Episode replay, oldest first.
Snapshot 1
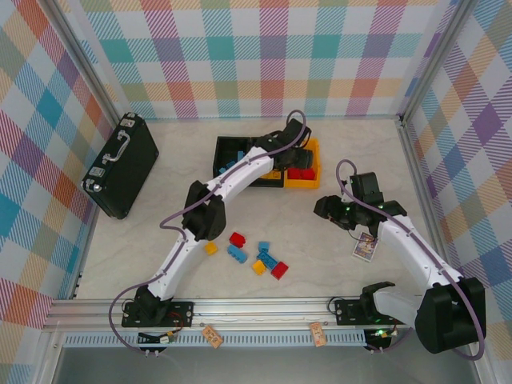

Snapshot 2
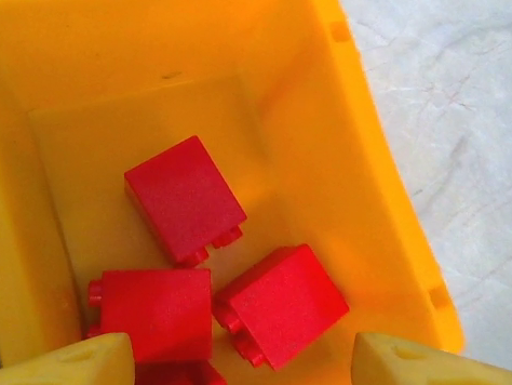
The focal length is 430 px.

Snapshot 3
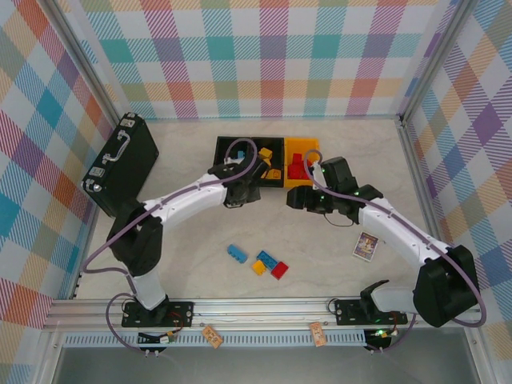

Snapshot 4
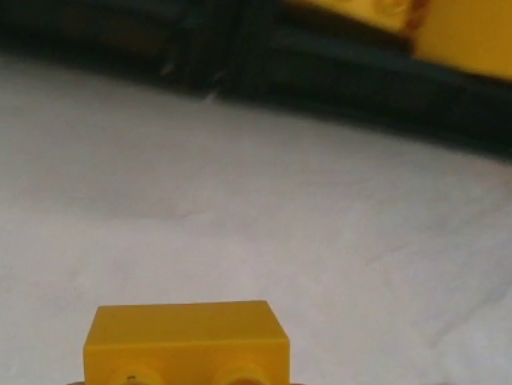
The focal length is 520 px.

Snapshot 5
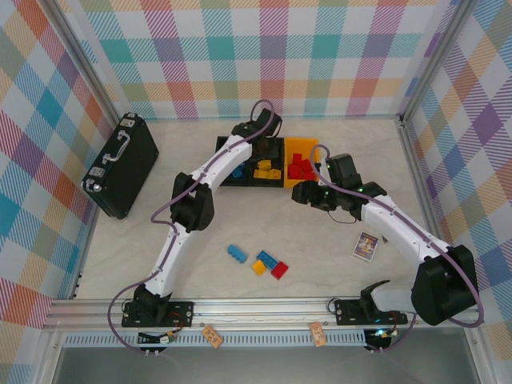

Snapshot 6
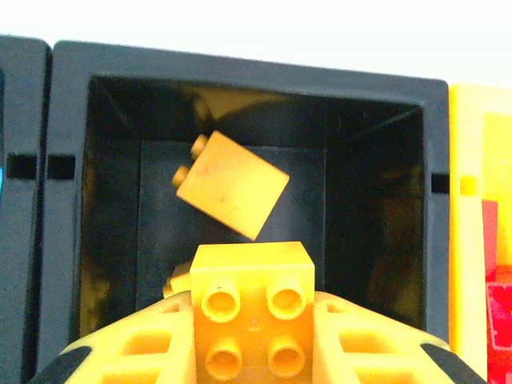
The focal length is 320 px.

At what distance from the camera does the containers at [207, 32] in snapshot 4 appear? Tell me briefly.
I'd estimate 0.150m.
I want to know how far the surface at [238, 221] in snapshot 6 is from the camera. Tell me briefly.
The camera is 0.132m from the surface at [238, 221] in snapshot 6.
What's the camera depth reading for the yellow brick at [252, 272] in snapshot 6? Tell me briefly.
Depth: 0.076m.
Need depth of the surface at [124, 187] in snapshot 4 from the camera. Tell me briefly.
The camera is 0.187m from the surface at [124, 187] in snapshot 4.
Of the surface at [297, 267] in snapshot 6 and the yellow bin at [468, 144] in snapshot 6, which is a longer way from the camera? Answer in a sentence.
The yellow bin at [468, 144] in snapshot 6 is the farther one.
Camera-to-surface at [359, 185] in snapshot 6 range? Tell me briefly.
It's roughly 0.139m from the lens.
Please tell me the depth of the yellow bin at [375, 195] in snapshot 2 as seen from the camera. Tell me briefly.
The depth is 0.136m.
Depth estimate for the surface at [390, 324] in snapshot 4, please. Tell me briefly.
Looks like 0.210m.
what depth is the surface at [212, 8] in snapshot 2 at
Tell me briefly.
Close to 0.146m.
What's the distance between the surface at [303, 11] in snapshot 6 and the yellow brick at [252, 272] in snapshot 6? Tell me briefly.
Around 0.163m, point to point.
